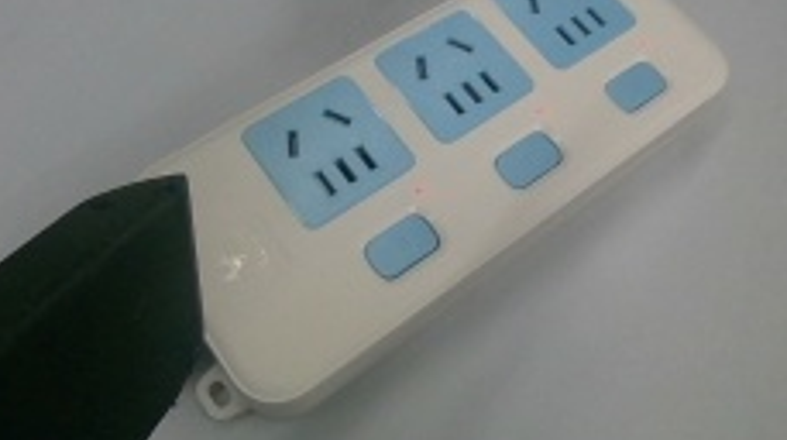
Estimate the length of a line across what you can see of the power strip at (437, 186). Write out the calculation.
Actual span ~ 7.0 cm
Edge pixels: (362, 52), (483, 268)
Span in pixels = sqrt((483 - 362)**2 + (268 - 52)**2) = 248 px
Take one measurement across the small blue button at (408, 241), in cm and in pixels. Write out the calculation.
Actual span ~ 1.8 cm
Edge pixels: (372, 266), (432, 226)
Span in pixels = sqrt((432 - 372)**2 + (266 - 226)**2) = 72 px
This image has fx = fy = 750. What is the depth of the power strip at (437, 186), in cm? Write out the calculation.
Depth = focal length * actual span / span in pixels = 750 * 7.0 / 248 = 21.2 cm
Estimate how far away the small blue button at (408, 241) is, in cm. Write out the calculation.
Depth = focal length * actual span / span in pixels = 750 * 1.8 / 72 = 18.8 cm
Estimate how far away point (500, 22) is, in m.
0.221
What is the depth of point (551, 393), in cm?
20.4
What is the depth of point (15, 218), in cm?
20.7
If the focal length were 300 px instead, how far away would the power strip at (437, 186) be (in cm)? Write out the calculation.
Depth = focal length * actual span / span in pixels = 300 * 7.0 / 248 = 8.5 cm
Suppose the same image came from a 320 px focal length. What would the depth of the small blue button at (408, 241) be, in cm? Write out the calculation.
Depth = focal length * actual span / span in pixels = 320 * 1.8 / 72 = 8.0 cm
